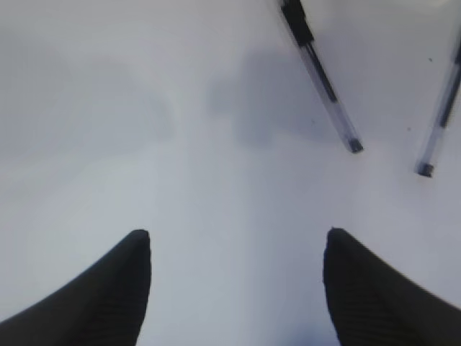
Laterally, the pen at (293,12) lies away from the gripper tips by 38 mm to the right.
The pen at (293,12) appears at a camera distance of 232 mm.
Seen from the wrist camera, the pen at (293,12) sits off the gripper axis vertically, at 80 mm up.
